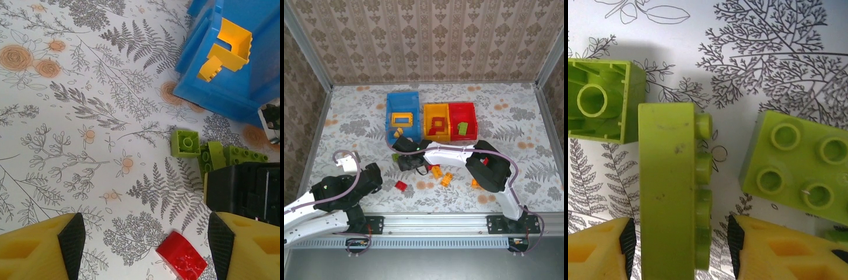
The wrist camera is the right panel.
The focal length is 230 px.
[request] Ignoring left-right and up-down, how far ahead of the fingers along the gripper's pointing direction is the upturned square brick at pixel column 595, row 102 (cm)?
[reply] 2.7 cm
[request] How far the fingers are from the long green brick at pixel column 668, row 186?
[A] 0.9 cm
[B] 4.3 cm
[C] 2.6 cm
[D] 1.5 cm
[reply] C
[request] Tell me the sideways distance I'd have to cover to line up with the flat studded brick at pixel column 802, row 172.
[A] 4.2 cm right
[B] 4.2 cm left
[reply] A
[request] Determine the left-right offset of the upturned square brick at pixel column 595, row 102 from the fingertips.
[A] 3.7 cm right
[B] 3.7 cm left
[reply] B
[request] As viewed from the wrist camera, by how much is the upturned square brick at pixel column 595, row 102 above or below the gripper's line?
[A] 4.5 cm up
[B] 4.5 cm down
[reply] A
